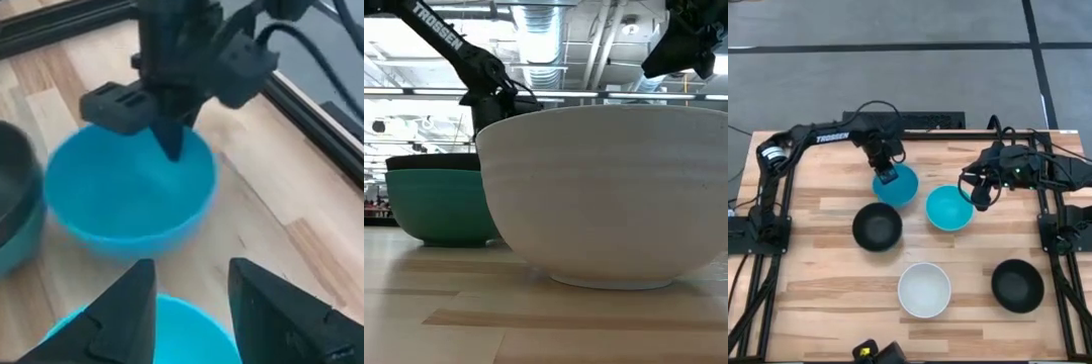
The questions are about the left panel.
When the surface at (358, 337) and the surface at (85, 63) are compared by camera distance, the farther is the surface at (85, 63).
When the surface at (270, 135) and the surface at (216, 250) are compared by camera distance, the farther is the surface at (270, 135).
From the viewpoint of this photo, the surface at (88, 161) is 39.2 cm away.
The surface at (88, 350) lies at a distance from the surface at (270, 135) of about 45.8 cm.
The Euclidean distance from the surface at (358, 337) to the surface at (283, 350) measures 1.3 cm.
